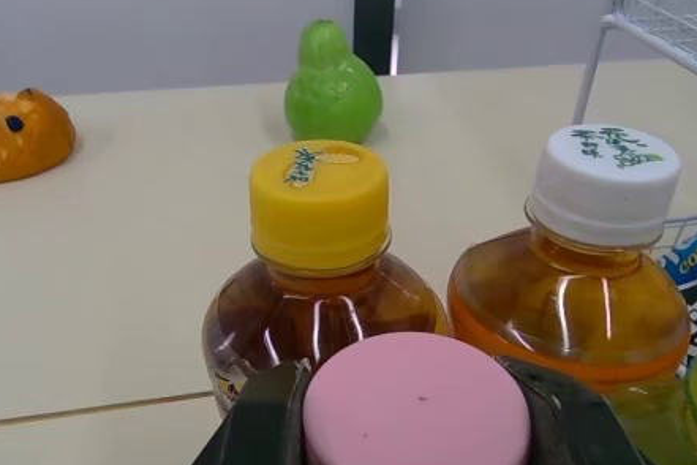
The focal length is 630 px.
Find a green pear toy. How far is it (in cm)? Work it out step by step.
Pixel: (334, 92)
Edge pixels: (292, 79), (379, 84)
Apparent size = √((379 − 292)² + (84 − 79)²) = 87 px
Real size ≈ 6.4 cm
Depth = focal length × real size / apparent size = 630 × 6.4 / 87 = 46.3 cm
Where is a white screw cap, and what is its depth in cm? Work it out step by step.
Pixel: (607, 179)
Edge pixels: (537, 166), (670, 203)
Apparent size = √((670 − 537)² + (203 − 166)²) = 138 px
Real size ≈ 2.9 cm
Depth = focal length × real size / apparent size = 630 × 2.9 / 138 = 13.2 cm
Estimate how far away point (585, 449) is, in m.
0.069
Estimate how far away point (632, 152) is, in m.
0.137
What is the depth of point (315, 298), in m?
0.141
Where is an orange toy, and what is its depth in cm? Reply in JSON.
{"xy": [7, 136], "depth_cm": 41.7}
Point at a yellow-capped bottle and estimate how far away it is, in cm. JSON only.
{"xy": [323, 287], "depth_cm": 13.8}
